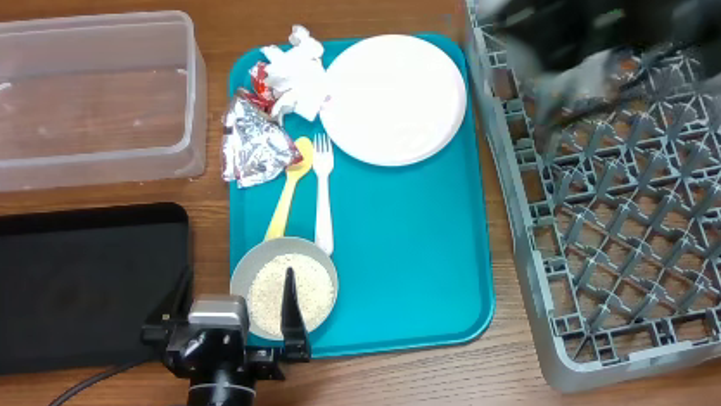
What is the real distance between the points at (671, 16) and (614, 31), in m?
0.09
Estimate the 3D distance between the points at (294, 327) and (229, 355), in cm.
6.1
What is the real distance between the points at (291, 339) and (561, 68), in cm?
34.6
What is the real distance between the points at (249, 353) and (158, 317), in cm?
8.9
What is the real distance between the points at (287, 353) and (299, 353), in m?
0.01
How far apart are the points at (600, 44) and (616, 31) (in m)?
0.03
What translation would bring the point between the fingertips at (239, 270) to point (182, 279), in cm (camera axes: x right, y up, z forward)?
-4.8, -0.7, -2.1
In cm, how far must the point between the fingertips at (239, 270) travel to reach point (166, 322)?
8.5
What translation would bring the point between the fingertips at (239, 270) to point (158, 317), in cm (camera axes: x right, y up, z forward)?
-5.8, -3.8, -5.6
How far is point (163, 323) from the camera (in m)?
0.70
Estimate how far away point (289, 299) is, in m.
0.72
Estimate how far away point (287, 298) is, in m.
0.73
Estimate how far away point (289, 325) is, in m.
0.70
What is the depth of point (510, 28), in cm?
64.3
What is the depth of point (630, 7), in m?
0.53
